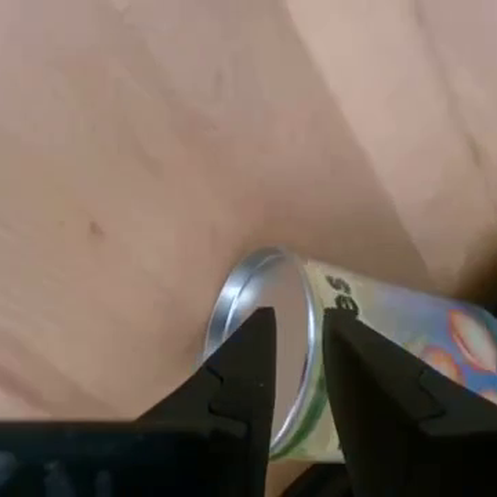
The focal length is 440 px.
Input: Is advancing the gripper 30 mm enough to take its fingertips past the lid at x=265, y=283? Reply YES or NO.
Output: NO
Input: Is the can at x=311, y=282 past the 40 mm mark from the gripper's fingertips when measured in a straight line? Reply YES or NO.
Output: NO
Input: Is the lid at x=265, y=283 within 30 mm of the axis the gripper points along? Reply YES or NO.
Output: YES
